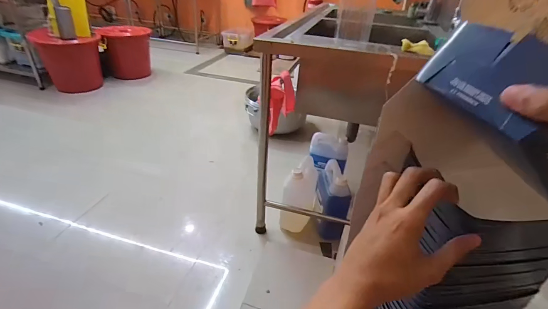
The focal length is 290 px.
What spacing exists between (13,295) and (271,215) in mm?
926

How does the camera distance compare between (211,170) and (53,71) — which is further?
(53,71)

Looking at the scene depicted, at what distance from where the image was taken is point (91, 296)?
1.216 metres

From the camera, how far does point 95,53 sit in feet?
7.894

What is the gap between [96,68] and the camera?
7.649ft

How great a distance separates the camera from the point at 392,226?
10.49 inches

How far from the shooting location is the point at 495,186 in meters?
0.353

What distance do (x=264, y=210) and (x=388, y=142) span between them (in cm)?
92.6

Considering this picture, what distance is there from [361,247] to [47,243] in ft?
4.131

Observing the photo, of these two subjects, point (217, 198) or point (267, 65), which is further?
point (217, 198)

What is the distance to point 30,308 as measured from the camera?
1011mm

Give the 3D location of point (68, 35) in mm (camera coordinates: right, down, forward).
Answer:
(-1549, -896, 2184)

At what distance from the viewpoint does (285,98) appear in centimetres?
116.7

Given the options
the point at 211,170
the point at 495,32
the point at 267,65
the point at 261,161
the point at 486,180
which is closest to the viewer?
the point at 495,32

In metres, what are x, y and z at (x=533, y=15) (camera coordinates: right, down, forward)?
(0.250, -0.134, 0.279)

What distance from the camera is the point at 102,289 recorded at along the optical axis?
1266 mm

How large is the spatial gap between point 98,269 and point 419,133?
4.537ft

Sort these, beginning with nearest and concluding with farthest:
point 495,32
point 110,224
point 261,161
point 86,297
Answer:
1. point 495,32
2. point 261,161
3. point 86,297
4. point 110,224

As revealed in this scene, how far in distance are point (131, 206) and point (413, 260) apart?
1.564 meters

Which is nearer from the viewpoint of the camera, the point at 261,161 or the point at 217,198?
the point at 261,161

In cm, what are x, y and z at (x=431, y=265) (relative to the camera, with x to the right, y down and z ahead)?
(14.6, 10.2, 26.8)

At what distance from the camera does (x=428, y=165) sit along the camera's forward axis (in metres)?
0.367

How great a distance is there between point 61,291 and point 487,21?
1.480 meters
